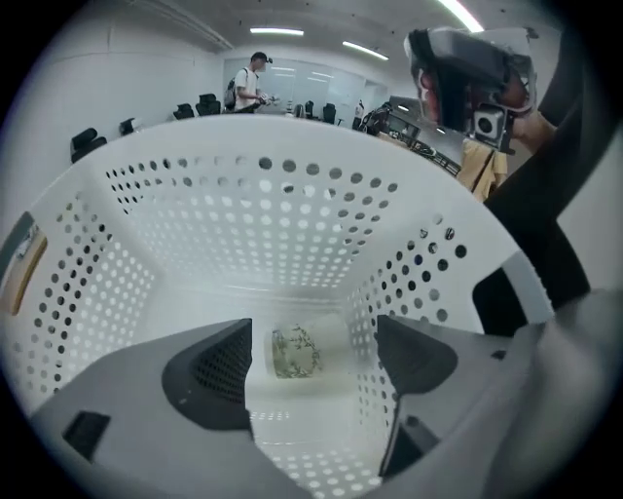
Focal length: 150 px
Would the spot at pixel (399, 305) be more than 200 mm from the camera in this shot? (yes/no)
yes
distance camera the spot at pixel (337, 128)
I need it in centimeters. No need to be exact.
16 cm
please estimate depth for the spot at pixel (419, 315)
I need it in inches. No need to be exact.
9 in
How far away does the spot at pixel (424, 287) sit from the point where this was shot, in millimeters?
226 mm
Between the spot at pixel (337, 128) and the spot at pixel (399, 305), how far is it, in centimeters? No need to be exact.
34 cm
